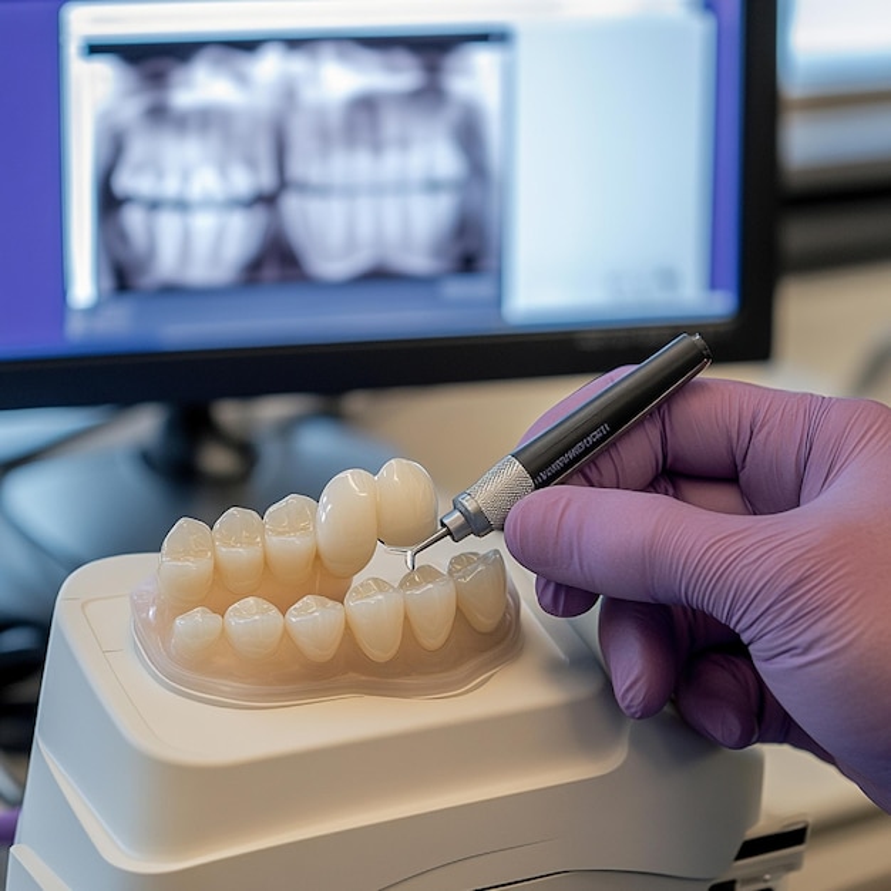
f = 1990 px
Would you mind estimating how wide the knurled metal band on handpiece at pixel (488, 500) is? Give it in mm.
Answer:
9 mm
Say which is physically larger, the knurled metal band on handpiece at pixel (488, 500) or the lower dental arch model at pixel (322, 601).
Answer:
the lower dental arch model
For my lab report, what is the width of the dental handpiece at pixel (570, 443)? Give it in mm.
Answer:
9 mm
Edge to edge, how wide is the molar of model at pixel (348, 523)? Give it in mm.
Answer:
11 mm
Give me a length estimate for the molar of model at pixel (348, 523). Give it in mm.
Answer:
20 mm
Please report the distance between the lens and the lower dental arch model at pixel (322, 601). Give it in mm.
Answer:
364 mm
